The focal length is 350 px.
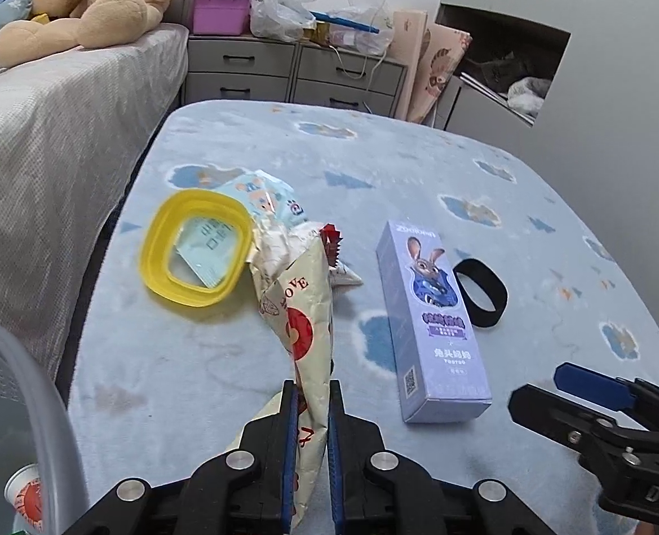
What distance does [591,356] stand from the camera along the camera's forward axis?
263mm

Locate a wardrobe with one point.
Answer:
[646,70]

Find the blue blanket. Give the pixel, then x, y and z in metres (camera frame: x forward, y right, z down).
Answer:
(533, 244), at (0.380, 0.253, -0.036)

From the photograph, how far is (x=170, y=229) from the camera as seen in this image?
0.218 metres

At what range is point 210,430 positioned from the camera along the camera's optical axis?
0.502 feet

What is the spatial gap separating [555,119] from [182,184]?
1006mm

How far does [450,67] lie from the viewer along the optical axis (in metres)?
1.331

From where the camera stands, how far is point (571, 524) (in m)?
0.141

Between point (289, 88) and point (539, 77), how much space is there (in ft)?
3.468

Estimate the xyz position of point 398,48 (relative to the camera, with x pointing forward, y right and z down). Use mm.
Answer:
(1351, 325, -1018)

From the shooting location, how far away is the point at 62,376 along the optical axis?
52.2cm

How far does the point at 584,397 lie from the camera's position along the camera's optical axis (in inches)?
6.52

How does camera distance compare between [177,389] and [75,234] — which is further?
[75,234]

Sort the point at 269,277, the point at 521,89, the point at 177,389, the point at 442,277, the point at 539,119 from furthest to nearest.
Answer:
the point at 521,89
the point at 539,119
the point at 442,277
the point at 269,277
the point at 177,389

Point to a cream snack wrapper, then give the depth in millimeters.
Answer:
[301,318], 110 millimeters

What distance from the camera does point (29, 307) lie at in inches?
15.56

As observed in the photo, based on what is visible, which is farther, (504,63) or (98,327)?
(504,63)

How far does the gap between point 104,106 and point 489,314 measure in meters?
0.818

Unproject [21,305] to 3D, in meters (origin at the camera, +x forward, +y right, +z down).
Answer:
(0.372, -0.468, 0.038)

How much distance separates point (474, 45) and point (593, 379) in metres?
1.617
